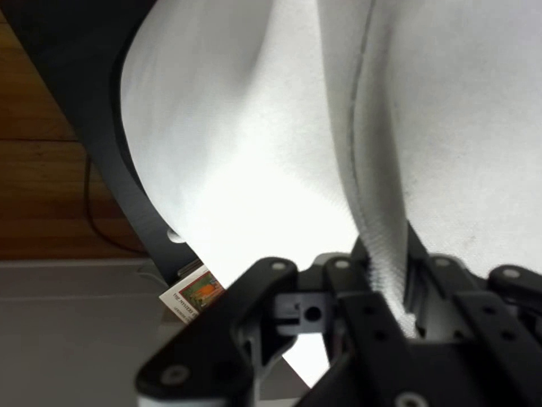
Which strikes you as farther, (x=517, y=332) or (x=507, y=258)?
(x=507, y=258)

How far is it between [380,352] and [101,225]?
1147mm

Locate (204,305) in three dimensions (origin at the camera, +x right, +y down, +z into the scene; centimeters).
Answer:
(-10.5, 16.2, 66.8)

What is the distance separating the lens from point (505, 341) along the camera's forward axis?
83 mm

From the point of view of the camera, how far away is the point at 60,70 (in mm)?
601

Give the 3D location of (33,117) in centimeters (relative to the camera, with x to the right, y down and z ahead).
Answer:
(-57.2, -20.7, 105.2)

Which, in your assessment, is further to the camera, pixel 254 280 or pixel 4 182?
pixel 4 182

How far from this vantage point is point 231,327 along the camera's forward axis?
0.323 feet

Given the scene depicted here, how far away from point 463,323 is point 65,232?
1.19 metres

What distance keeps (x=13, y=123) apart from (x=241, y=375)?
3.830 ft

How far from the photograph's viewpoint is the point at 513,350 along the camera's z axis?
0.260 ft

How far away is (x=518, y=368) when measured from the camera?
73mm

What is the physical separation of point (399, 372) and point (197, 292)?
0.61 metres

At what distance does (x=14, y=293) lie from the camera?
97.5 cm

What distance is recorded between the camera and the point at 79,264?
3.611ft

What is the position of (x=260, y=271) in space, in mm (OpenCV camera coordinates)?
(-3, 20, 122)

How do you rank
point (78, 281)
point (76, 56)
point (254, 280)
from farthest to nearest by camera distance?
point (78, 281) → point (76, 56) → point (254, 280)

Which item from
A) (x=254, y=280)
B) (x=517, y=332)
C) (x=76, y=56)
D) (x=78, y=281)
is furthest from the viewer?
(x=78, y=281)

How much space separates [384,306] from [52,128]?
1132 mm

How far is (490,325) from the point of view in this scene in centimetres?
8.8

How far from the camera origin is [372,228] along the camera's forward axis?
5.50 inches

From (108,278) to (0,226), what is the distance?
0.33m

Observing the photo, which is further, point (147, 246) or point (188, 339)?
point (147, 246)
